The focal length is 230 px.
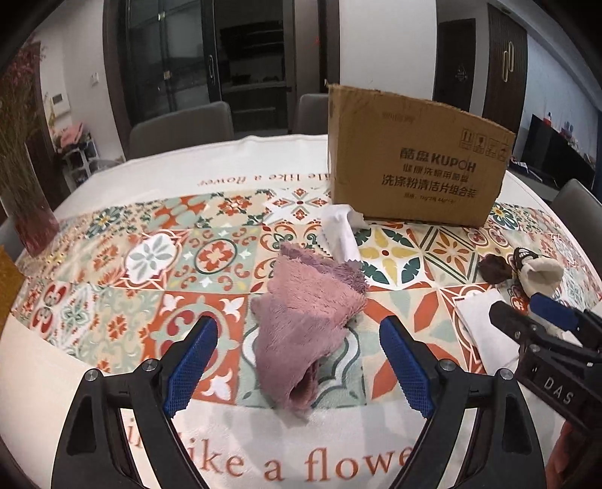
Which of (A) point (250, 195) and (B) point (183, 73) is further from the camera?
(B) point (183, 73)

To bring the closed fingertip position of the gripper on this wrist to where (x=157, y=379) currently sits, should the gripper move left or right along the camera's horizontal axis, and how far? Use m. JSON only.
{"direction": "left", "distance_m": 0.050}

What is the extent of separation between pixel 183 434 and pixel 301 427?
0.285 feet

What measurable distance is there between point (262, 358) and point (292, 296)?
5.4cm

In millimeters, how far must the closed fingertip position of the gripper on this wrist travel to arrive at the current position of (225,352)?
78

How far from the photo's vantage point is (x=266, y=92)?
258.0cm

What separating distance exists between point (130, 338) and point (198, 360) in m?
0.14

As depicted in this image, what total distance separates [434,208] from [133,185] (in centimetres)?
58.6

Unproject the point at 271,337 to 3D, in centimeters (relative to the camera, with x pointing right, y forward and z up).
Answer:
(-1.7, 13.7, -5.1)

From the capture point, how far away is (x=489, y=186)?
0.21m

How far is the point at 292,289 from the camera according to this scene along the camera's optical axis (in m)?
0.18

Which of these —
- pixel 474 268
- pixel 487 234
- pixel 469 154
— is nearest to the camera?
pixel 469 154

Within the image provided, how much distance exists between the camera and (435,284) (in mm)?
203

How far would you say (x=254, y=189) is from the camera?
34.4 centimetres

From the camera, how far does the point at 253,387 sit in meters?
0.14

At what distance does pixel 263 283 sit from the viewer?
8.41 inches

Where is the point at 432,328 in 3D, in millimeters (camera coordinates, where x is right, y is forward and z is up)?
(117, 170, -64)

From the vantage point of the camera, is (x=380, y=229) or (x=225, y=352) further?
(x=380, y=229)

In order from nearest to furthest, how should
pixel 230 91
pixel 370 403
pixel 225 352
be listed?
pixel 370 403 → pixel 225 352 → pixel 230 91

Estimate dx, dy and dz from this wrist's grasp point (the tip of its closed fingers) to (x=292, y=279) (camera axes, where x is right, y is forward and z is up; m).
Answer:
(-0.004, 0.055, 0.016)

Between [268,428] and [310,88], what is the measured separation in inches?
63.52

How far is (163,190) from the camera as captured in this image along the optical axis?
370 mm

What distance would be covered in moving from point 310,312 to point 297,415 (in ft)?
0.24

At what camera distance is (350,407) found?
13.2 centimetres

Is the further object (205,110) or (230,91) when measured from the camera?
(230,91)

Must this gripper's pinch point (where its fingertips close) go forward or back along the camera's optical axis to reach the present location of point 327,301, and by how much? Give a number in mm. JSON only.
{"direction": "forward", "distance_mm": 31}

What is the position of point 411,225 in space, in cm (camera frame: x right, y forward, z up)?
(14.5, 27.0, 4.0)
